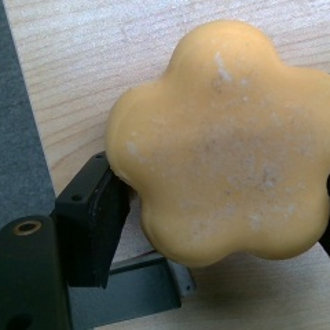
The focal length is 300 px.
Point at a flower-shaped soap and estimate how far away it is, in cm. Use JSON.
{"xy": [230, 144], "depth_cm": 6.2}
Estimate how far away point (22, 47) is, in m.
0.098
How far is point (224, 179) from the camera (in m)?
0.064
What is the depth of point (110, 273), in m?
0.109
